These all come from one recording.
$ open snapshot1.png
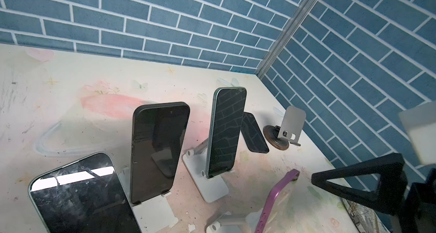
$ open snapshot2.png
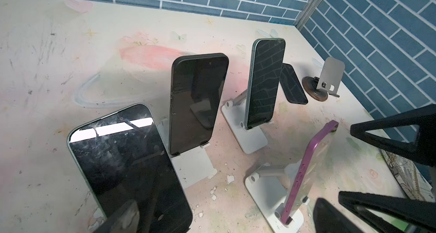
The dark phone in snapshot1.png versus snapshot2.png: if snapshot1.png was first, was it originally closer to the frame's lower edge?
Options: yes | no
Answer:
yes
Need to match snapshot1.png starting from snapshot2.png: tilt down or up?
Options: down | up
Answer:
up
